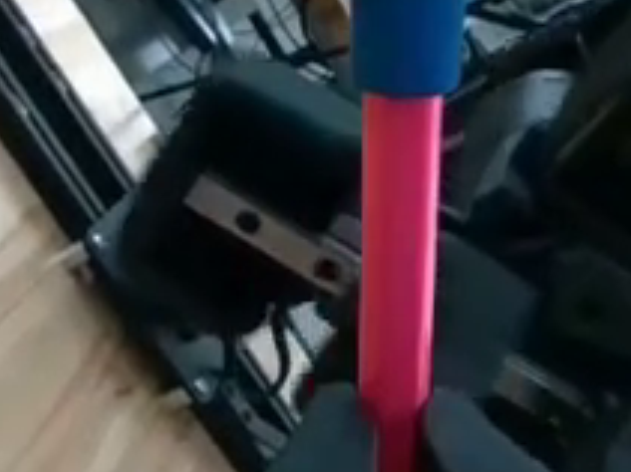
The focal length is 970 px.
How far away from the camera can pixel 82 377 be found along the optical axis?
53.0 centimetres

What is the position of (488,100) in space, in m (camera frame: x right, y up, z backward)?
(0.056, 0.043, -0.313)

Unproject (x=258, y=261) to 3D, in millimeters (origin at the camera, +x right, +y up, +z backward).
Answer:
(-13, -6, -228)

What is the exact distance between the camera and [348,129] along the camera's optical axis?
20.3 cm

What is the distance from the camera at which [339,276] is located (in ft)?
0.695

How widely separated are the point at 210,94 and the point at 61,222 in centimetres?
40.1

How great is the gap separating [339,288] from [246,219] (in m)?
0.026

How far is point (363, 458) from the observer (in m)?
0.086

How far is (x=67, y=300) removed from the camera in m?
0.551

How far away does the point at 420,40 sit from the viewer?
0.280ft

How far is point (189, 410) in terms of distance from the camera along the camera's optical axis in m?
0.608

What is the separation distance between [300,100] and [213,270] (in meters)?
0.049

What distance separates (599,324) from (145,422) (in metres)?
0.396

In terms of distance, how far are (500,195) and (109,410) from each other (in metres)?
0.370

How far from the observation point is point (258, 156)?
0.208 meters

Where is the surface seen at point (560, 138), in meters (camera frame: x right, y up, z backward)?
(0.054, 0.021, -0.216)

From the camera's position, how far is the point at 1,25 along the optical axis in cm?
59.3
